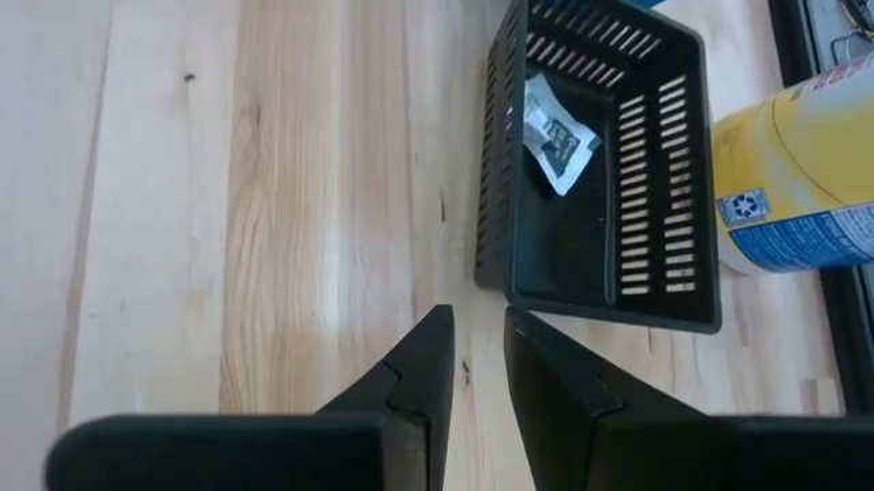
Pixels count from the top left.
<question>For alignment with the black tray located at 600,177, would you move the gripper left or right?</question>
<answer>Right</answer>
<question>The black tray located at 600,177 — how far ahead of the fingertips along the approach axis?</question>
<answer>Approximately 0.155 metres</answer>
